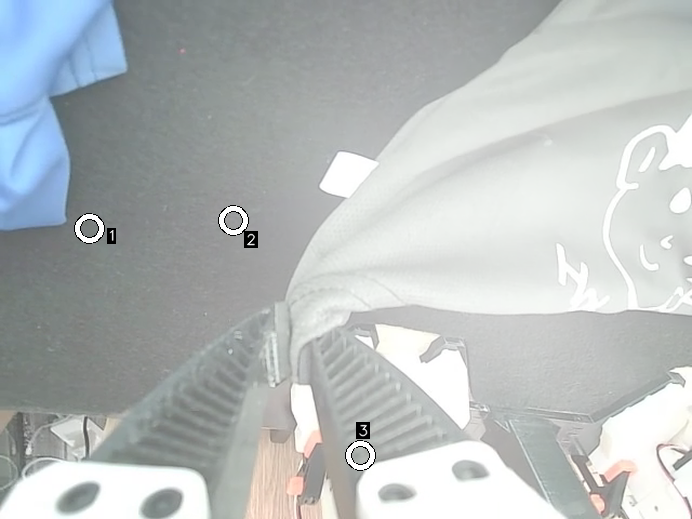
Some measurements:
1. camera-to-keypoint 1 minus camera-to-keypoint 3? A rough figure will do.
0.14 m.
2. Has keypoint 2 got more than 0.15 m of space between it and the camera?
Yes.
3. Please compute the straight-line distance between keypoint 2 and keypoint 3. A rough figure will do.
0.16 m.
